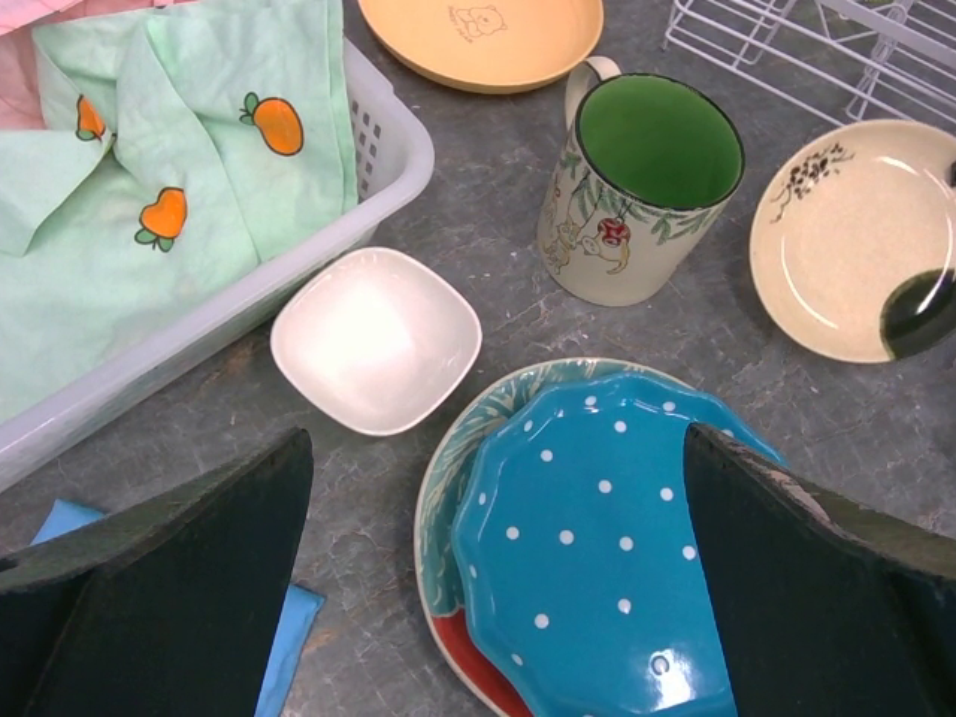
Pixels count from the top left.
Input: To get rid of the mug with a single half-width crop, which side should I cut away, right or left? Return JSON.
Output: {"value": "right"}
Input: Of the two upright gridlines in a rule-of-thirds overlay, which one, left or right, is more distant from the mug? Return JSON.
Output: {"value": "left"}
